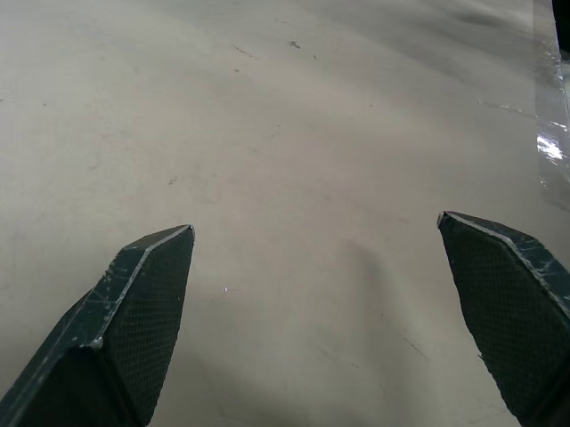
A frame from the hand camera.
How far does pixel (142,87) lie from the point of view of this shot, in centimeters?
17.0 centimeters
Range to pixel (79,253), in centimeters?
11.2 centimeters
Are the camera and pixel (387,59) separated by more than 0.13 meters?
yes
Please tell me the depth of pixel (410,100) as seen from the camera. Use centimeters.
20.1 centimeters
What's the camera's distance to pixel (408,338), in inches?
4.4 inches
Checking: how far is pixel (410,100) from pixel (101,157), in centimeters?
16.3 centimeters
